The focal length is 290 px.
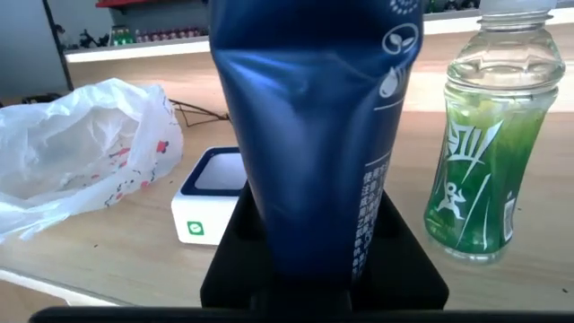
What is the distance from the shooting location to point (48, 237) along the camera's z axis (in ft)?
1.215

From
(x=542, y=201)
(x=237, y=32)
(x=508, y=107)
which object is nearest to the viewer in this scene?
(x=237, y=32)

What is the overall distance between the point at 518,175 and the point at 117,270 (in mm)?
381

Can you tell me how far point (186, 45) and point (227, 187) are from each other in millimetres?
382

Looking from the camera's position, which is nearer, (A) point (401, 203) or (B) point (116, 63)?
(A) point (401, 203)

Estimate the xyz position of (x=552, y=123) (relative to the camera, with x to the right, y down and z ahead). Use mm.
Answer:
(415, -61, 458)

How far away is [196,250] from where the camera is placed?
0.320 m

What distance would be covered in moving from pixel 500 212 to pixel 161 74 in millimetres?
747

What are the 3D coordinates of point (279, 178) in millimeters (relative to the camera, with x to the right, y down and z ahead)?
(-1, 3, 55)

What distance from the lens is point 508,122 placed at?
19.6 centimetres

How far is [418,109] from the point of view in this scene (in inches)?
22.45

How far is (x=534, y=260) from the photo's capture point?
26.5 centimetres

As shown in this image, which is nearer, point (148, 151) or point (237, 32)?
point (237, 32)

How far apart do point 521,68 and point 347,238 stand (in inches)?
7.79

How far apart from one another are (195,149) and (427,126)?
42.1 cm

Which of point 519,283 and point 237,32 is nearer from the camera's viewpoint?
point 237,32

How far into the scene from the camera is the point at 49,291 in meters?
0.312

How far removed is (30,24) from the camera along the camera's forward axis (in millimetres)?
651

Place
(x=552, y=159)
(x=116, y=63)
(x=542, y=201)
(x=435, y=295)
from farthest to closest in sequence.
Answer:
(x=116, y=63)
(x=552, y=159)
(x=542, y=201)
(x=435, y=295)

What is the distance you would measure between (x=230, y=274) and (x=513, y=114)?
0.212 meters

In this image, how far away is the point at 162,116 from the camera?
48.4 centimetres

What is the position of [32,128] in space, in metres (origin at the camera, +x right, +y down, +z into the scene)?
(-0.398, -0.053, 0.461)

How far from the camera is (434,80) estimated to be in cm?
53.3
